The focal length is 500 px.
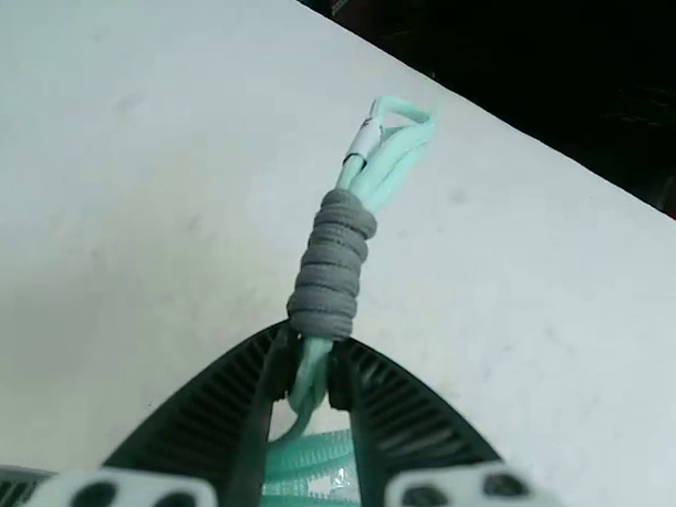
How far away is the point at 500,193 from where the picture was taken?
40.2cm

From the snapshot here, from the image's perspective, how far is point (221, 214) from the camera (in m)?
0.388

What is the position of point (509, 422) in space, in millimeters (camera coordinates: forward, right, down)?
(320, 110, 108)

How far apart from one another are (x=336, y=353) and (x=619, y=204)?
1.226ft

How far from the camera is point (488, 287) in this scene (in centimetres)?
36.3

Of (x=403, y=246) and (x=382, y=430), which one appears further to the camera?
(x=403, y=246)

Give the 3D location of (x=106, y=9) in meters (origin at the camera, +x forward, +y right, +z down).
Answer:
(0.461, -0.212, -0.223)

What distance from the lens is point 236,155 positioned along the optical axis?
413 mm

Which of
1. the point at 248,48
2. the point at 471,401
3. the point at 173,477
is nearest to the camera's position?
the point at 173,477

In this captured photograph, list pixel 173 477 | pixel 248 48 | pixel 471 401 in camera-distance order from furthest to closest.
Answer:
pixel 248 48 → pixel 471 401 → pixel 173 477

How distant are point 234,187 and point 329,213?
0.276 metres

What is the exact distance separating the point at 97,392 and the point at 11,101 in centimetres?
25.7

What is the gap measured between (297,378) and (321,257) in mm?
32

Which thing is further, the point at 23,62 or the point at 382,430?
the point at 23,62

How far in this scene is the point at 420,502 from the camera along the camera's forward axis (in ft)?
0.243

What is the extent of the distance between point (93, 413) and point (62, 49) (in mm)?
318

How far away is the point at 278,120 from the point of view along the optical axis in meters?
0.433

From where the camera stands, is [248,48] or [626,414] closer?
[626,414]

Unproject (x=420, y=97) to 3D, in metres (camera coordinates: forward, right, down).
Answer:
(0.444, 0.074, -0.138)

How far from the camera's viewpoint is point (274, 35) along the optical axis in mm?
471

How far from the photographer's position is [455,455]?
0.285 feet

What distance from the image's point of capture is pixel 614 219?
402 millimetres
